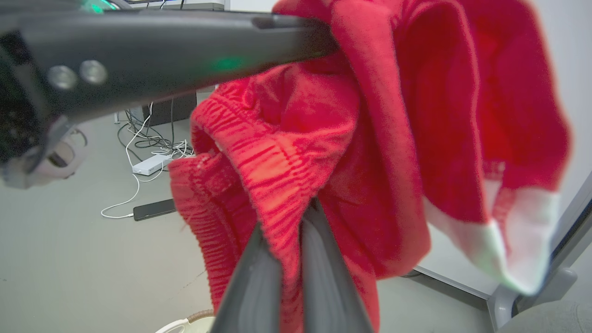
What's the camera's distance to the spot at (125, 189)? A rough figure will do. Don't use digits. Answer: one thousand four millimetres
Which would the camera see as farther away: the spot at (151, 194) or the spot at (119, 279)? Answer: the spot at (151, 194)
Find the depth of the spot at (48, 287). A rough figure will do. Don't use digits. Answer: five hundred seventy-one millimetres
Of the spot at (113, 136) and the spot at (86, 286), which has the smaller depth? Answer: the spot at (86, 286)
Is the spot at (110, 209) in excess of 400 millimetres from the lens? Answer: yes
